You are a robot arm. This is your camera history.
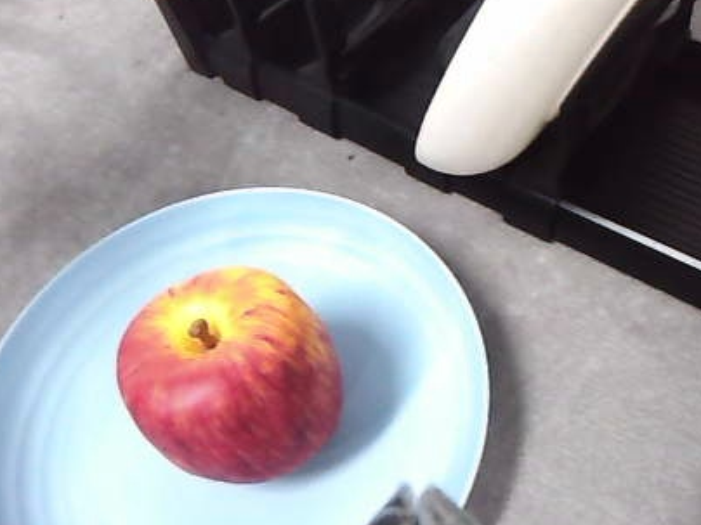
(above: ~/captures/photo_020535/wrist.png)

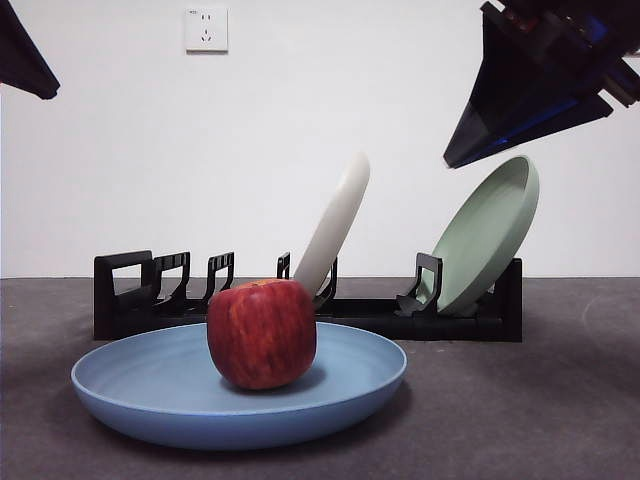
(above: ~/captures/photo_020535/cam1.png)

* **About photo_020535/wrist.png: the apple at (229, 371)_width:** 6.7 cm
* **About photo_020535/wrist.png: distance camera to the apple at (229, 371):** 24.3 cm
